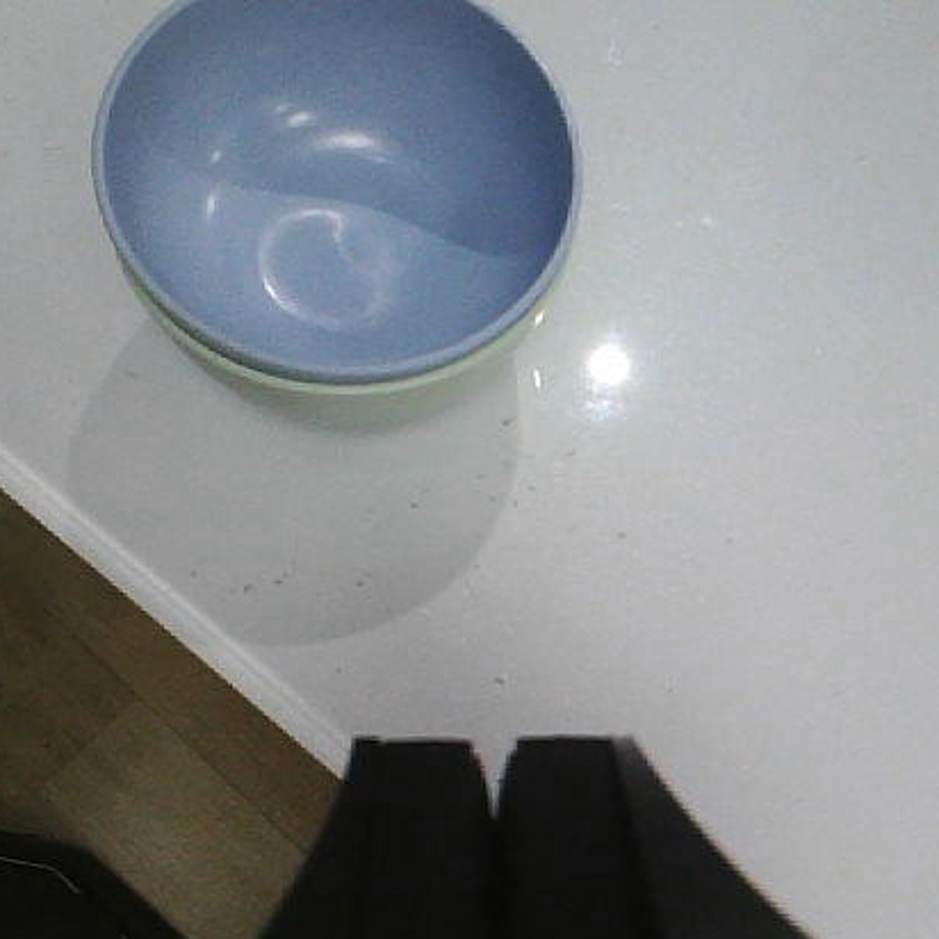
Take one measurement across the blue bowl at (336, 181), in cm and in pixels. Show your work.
Actual size ~ 13.2 cm
Edges: (96, 192), (575, 192)
Size in the image = 575 - 96 = 479 px
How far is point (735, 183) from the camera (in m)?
0.414
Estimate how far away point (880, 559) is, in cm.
35.5
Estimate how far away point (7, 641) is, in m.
1.079
